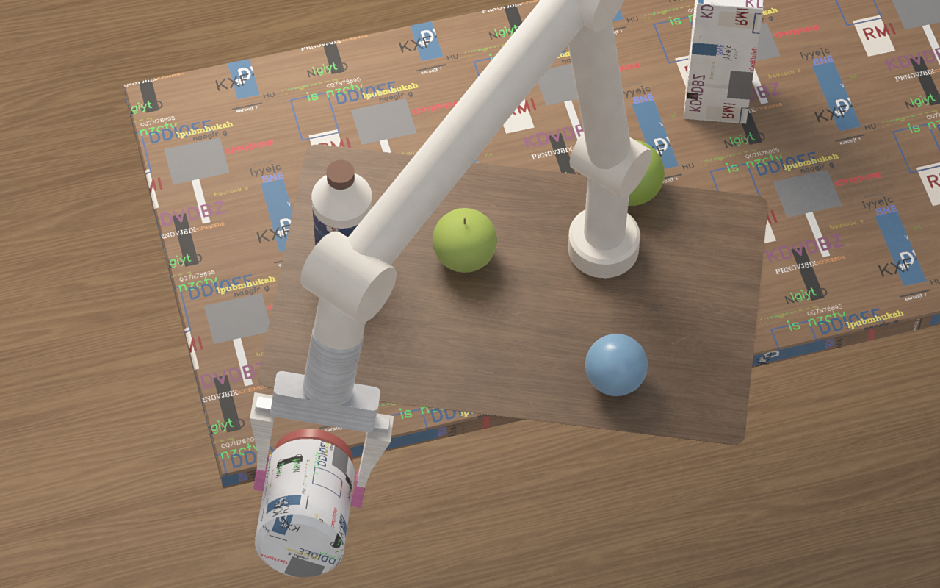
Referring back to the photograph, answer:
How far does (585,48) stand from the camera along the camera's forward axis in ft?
8.83

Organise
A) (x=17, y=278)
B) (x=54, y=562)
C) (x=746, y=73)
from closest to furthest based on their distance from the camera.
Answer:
(x=746, y=73), (x=54, y=562), (x=17, y=278)

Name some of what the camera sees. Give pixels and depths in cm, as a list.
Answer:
- jar [305,503]: 268.5 cm

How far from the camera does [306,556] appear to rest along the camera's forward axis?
106.38 inches

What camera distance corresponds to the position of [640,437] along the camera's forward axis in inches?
154.17

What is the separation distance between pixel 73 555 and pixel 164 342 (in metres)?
0.36

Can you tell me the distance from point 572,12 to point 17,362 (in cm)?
160.3

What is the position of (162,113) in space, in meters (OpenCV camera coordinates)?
(-0.353, -0.207, 3.211)

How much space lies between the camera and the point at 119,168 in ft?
13.65

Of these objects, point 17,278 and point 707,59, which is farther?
point 17,278

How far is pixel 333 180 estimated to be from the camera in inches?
117.20

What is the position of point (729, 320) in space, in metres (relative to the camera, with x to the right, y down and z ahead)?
(0.285, 0.029, 3.061)

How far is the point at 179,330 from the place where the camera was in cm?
400.8

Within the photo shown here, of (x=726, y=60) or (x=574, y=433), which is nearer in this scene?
(x=726, y=60)

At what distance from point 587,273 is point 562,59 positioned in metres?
0.30

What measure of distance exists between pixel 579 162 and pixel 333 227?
0.917 feet

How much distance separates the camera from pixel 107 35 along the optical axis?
4298 millimetres

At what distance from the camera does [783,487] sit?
12.709 ft
